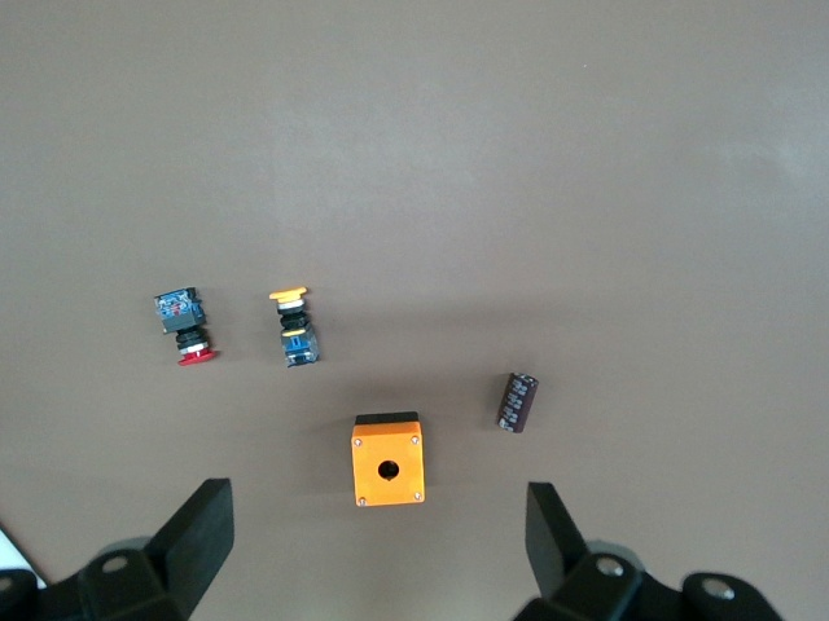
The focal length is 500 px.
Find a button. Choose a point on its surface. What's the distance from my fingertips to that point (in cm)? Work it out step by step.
Where the fingertips would meet: at (384, 494), depth ~ 16.4 cm
Button: at (181, 325), depth ~ 51.7 cm
Forward = object depth - fingertip depth = 51.7 - 16.4 = 35.3 cm
Right of the fingertips ~ -23.3 cm
Down from the fingertips ~ -4.6 cm
Total distance = sqrt(forward**2 + right**2 + down**2) = sqrt(35.3**2 + (-23.3)**2 + (-4.6)**2) = 42.5 cm
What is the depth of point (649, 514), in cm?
61.4
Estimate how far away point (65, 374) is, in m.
0.545
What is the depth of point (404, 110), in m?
0.519
